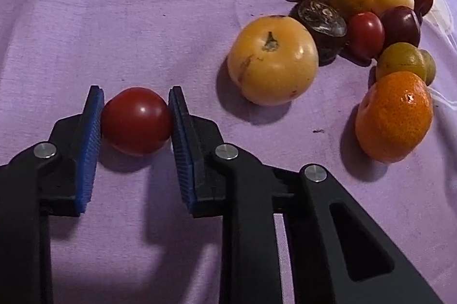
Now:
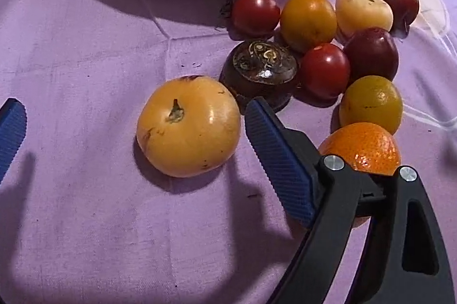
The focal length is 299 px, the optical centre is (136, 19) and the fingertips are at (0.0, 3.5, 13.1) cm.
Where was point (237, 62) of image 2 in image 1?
[302, 14]
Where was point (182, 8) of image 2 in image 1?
out of view
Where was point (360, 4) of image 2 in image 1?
out of view
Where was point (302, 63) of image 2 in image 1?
[349, 24]
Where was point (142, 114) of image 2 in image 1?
[236, 44]
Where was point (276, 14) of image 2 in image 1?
out of view
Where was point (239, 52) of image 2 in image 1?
[303, 7]
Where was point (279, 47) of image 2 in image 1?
[332, 8]
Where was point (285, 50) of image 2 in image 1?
[336, 12]
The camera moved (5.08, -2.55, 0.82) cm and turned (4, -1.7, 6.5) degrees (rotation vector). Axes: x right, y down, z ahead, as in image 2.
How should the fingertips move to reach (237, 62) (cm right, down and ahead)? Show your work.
Match in image 1: (302, 14)
Lens distortion: too large to triangulate
Depth ~ 14.7 cm
Right of the camera ~ 5.2 cm
Down from the camera ~ 2.2 cm
Offset = (right, down, depth) - fingertips = (5.2, 2.2, 14.7) - (0.0, 3.5, 13.1) = (5.2, -1.3, 1.6) cm
Is that point where the fingertips would close? no
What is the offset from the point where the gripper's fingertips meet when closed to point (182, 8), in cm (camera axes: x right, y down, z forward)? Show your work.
Match in image 1: out of view, so can't triangulate
Depth ~ 20.6 cm
Right of the camera = (x - centre x) * depth / focal length = (182 - 136) * 20.6 / 299 = 3.2 cm
Down from the camera = (y - centre y) * depth / focal length = (8 - 19) * 20.6 / 299 = -0.8 cm
Offset = (right, down, depth) - fingertips = (3.2, -0.8, 20.6) - (0.0, 3.5, 13.1) = (3.2, -4.3, 7.5) cm
Is that point where the fingertips would close? no
